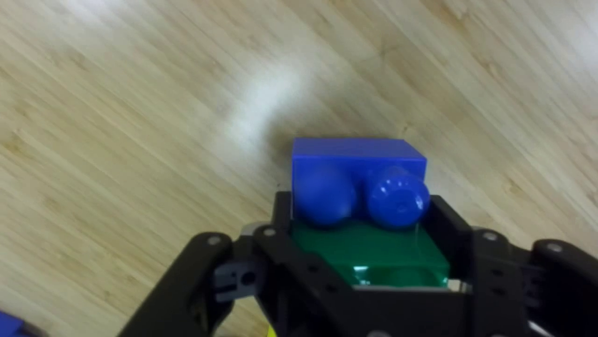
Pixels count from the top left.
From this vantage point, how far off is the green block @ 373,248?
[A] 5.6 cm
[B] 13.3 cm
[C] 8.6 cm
[B] 13.3 cm
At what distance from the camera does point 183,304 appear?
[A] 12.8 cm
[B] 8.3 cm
[B] 8.3 cm
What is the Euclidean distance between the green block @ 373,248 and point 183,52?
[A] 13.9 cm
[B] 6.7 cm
[A] 13.9 cm
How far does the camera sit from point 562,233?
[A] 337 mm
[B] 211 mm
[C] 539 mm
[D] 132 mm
[B] 211 mm
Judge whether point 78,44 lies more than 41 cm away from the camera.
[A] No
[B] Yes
[A] No
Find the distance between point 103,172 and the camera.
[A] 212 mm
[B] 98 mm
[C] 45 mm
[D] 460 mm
[A] 212 mm
